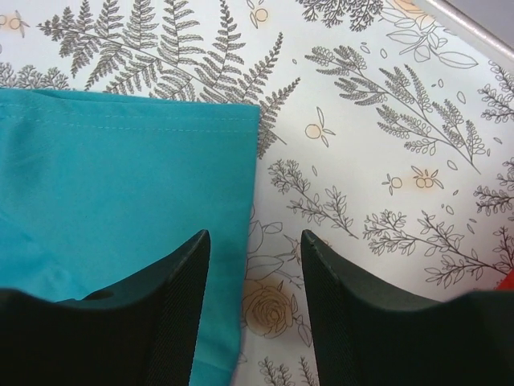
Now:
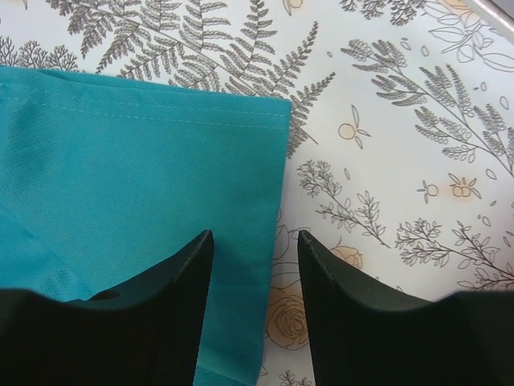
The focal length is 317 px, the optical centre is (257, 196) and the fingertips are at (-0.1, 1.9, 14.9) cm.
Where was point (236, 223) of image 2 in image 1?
[212, 221]
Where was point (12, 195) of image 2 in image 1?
[12, 202]
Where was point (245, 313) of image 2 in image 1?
[224, 304]
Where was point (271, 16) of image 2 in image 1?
[239, 30]
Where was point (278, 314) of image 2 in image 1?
[255, 304]
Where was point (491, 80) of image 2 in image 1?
[447, 76]
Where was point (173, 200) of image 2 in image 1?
[155, 202]
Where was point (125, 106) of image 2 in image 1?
[111, 118]
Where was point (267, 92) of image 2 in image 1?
[238, 99]
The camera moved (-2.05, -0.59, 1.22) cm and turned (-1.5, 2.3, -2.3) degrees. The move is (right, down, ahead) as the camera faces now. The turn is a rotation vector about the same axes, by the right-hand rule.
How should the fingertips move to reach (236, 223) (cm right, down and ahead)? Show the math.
In image 1: (212, 221)
Lens distortion: small
Corrected for the turn = (212, 221) rotated by (1.5, -2.3, 2.3) degrees = (198, 211)
Parallax in x = 198 - 236 = -38 px
Pixels from centre = 198 - 257 = -59 px
Depth = (focal length * move right - pixels from centre * move ahead) / parallax = (317 * (-2.05) - (-59) * 1.22) / (-38) = (-649.85 - (-71.98)) / (-38) = -577.87 / (-38) = 15.2 cm
Right of the camera = (x - centre x) * depth / focal length = (236 - 257) * 15.2 / 317 = -1.0 cm
Down from the camera = (y - centre y) * depth / focal length = (223 - 196) * 15.2 / 317 = 1.3 cm
From the fingertips = (right, down, depth) - fingertips = (-1.0, 1.3, 15.2) - (-0.1, 1.9, 14.9) = (-0.9, -0.6, 0.3) cm
Is that point where the fingertips would close? maybe
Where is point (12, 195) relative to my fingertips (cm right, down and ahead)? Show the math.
In image 1: (12, 202)
Lens distortion: small
Corrected for the turn = (12, 202) rotated by (1.5, -2.3, 2.3) degrees = (-9, 183)
Parallax in x = -9 - 12 = -21 px
Pixels from centre = -9 - 257 = -266 px
Depth = (focal length * move right - pixels from centre * move ahead) / parallax = (317 * (-2.05) - (-266) * 1.22) / (-21) = (-649.85 - (-324.52)) / (-21) = -325.33 / (-21) = 15.5 cm
Right of the camera ≈ -12.2 cm
Down from the camera ≈ 0.0 cm
From the fingertips = (right, down, depth) - fingertips = (-12.2, 0.0, 15.5) - (-0.1, 1.9, 14.9) = (-12.1, -1.9, 0.6) cm
Is that point where the fingertips would close? no
